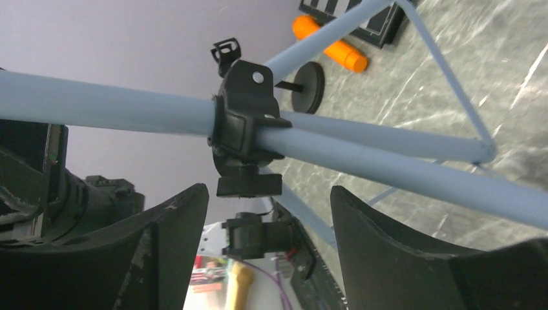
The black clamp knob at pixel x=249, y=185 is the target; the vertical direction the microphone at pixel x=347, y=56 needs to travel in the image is down.
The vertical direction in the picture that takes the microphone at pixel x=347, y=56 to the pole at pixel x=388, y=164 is down.
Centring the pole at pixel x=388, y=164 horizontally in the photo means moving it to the left.
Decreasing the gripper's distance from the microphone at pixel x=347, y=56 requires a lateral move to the right.
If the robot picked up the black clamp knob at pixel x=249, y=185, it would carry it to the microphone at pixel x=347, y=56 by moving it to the right in the frame.
